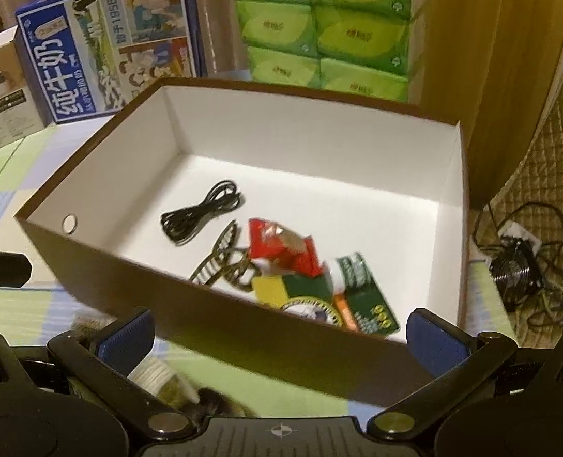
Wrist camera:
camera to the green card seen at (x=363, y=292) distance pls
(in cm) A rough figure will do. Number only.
34
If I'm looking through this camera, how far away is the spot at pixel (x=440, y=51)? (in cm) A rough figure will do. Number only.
66
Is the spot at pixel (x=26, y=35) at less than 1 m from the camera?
Yep.
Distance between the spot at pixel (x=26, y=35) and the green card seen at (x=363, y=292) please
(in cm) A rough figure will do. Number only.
61
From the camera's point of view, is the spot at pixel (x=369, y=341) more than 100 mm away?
Yep.
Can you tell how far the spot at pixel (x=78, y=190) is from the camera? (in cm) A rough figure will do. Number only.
34
